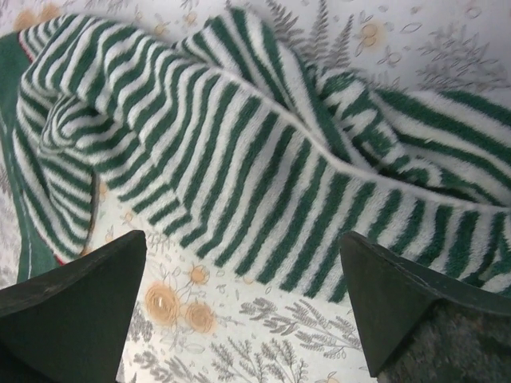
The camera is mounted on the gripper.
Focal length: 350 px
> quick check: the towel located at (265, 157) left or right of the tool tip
Right
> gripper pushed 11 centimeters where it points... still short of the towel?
No
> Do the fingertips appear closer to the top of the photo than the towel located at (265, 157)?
No
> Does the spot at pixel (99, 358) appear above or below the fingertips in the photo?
Below
